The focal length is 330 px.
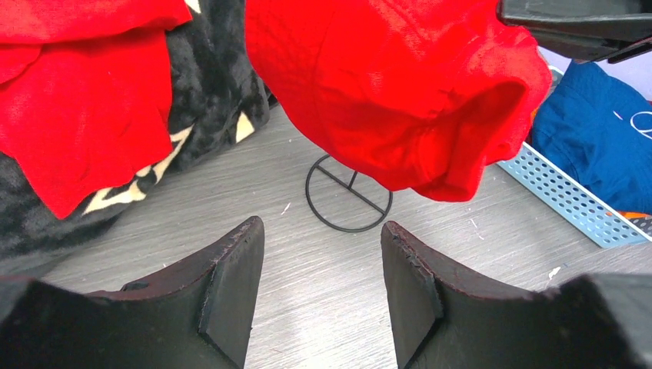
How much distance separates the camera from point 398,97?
0.538ft

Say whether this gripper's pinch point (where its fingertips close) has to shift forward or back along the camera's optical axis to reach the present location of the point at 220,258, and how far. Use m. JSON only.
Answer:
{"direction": "back", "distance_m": 0.055}

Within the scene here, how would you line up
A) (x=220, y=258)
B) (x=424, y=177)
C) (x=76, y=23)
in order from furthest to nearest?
(x=76, y=23) > (x=424, y=177) > (x=220, y=258)

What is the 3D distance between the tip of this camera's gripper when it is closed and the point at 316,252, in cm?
35.4

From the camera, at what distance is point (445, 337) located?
69 millimetres

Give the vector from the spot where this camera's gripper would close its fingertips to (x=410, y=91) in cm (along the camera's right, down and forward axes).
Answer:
(4.3, -6.4, 1.2)

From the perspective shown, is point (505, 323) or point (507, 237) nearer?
point (505, 323)

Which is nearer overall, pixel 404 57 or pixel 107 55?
pixel 404 57

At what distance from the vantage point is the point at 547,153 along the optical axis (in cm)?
54.2

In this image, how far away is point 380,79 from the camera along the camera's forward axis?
6.47 inches

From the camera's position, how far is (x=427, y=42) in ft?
0.506

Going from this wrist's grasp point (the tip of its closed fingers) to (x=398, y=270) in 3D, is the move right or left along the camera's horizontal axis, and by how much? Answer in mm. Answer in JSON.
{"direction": "right", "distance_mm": 26}

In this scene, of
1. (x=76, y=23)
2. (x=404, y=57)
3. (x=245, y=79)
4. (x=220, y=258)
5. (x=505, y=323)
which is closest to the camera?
(x=505, y=323)

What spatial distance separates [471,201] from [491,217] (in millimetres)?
42

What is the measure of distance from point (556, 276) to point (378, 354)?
1.068 feet

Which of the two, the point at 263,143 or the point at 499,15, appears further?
the point at 263,143

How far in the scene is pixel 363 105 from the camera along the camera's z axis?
17.9cm

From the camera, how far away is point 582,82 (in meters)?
0.533

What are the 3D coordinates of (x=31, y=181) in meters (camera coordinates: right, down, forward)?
(-0.259, -0.005, 0.288)

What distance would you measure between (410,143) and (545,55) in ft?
2.532

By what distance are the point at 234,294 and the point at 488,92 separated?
140mm

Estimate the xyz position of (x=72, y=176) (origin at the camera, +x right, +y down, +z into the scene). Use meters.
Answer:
(-0.243, -0.010, 0.316)

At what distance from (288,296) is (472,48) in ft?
1.300

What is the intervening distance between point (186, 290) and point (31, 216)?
14.00 inches

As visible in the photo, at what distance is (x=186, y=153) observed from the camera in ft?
1.501

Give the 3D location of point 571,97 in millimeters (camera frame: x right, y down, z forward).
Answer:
(402, -146, 537)

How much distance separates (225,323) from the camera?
93 millimetres
